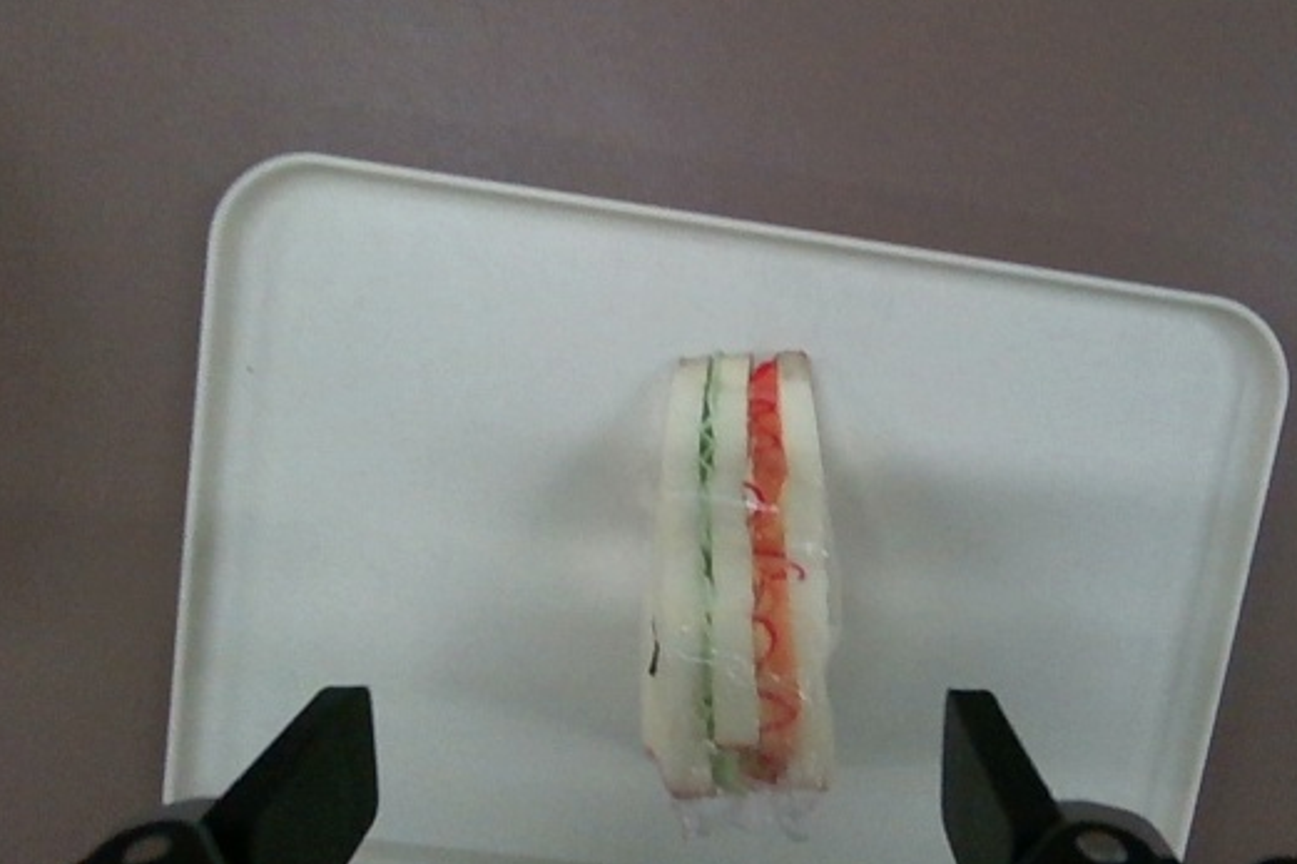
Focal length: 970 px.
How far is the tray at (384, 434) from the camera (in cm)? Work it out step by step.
Real size ≈ 39.0 cm
Edge pixels: (187, 505), (1225, 668)
Apparent size = √((1225 − 187)² + (668 − 505)²) = 1051 px
Depth = focal length × real size / apparent size = 970 × 39.0 / 1051 = 36.0 cm
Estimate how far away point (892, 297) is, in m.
0.348
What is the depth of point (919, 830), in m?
0.374
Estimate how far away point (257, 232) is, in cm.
33.2
